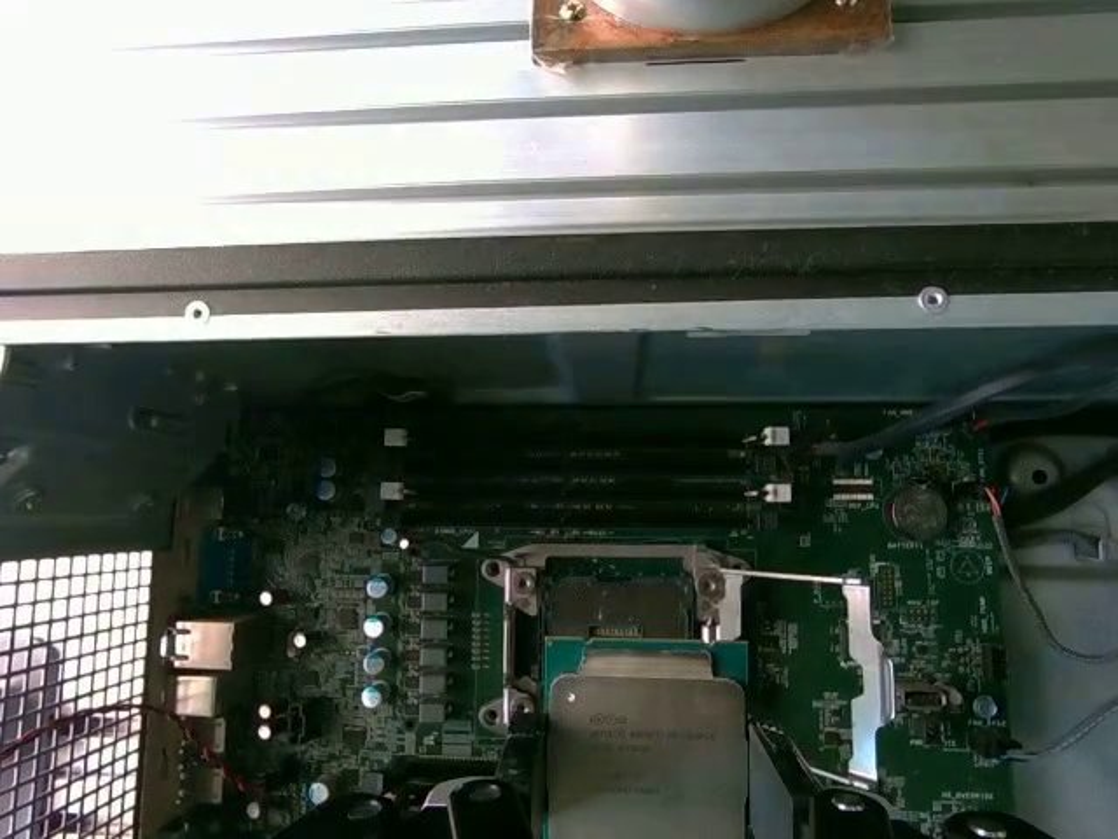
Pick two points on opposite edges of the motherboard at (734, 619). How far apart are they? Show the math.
Real size ~ 28.0 cm
Endpoints: (259, 619), (1000, 619)
Size in pixels = 1000 - 259 = 741 px
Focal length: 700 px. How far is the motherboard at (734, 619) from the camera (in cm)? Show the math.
Depth = focal length * real size / size in pixels = 700 * 28.0 / 741 = 26.5 cm
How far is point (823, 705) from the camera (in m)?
0.255
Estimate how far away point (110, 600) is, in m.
0.235
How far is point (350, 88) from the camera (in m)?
0.324
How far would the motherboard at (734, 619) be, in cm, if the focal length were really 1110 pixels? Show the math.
Depth = focal length * real size / size in pixels = 1110 * 28.0 / 741 = 41.9 cm
